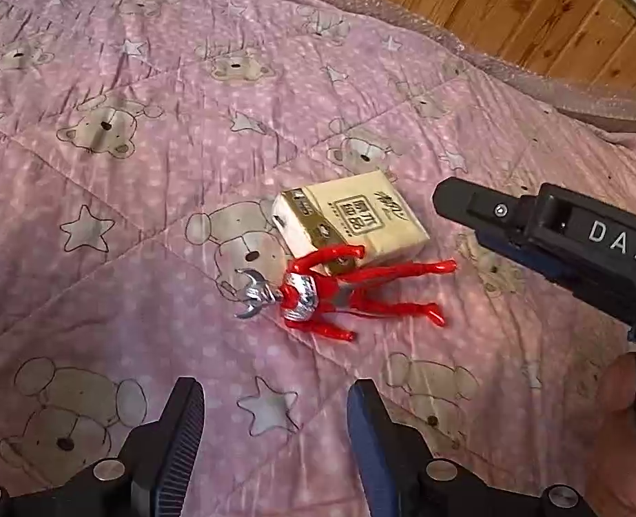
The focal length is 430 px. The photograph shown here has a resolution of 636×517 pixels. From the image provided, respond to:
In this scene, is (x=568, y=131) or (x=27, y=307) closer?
(x=27, y=307)

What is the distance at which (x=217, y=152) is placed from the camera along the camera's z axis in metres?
0.252

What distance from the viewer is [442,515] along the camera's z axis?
0.066 m

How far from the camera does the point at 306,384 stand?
0.192 metres

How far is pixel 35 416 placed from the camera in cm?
13.8

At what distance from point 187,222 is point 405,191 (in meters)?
0.154

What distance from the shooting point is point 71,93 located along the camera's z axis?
0.781 ft

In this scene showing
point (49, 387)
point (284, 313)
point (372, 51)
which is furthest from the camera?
point (372, 51)

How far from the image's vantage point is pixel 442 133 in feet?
1.186

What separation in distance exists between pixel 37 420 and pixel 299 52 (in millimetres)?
353

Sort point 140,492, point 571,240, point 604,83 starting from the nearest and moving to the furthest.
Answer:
point 140,492 < point 571,240 < point 604,83

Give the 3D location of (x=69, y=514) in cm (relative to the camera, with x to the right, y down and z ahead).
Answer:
(-4.3, 4.5, 5.5)

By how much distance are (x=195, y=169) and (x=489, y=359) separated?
211 mm

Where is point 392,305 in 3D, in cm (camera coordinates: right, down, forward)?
(4.1, 2.5, 22.9)

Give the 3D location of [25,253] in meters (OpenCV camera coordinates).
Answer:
(-0.143, -0.004, 0.172)

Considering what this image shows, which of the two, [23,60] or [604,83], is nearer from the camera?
[23,60]

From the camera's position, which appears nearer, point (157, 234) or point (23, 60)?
point (157, 234)

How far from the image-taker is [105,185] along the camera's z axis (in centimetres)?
21.0

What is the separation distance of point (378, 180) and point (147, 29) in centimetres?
24.0

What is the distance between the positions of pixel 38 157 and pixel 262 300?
0.157m

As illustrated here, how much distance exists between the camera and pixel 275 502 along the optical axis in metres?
0.157

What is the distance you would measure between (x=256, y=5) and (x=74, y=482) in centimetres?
43.6

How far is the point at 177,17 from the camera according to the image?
32.9cm
